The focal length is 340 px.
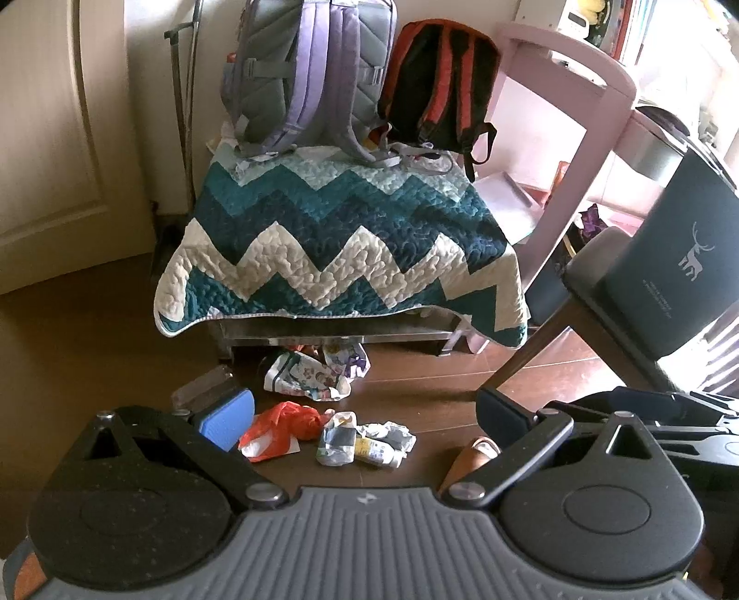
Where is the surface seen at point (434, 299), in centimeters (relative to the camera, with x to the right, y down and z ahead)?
(14.7, -1.5, 73.1)

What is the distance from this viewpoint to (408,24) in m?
0.632

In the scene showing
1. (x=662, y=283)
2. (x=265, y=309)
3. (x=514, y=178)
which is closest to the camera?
(x=662, y=283)

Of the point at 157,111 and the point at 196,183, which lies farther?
the point at 196,183

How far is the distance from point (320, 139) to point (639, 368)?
31.01 inches

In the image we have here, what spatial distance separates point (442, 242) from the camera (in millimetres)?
602

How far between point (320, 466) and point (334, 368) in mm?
227

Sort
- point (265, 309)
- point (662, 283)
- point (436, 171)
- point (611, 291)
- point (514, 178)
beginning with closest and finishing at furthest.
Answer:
point (662, 283), point (611, 291), point (265, 309), point (436, 171), point (514, 178)

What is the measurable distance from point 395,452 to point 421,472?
9.1cm

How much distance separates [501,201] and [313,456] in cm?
85.3

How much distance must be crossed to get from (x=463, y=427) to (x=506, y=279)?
38.1 cm

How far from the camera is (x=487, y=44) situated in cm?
65.6

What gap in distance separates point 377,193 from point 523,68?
0.523m

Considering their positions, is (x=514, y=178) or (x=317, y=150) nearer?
(x=317, y=150)

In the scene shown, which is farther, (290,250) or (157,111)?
(157,111)

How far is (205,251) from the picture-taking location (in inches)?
20.01

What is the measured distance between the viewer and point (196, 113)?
0.720m

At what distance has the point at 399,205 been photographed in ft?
2.149

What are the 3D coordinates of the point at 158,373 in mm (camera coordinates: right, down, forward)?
(-510, 163, 728)

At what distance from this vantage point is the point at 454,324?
0.833 meters

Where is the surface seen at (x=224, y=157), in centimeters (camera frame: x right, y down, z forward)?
(-31.6, -33.3, 67.3)

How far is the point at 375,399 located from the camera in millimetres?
809

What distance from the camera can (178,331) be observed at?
57.0 centimetres
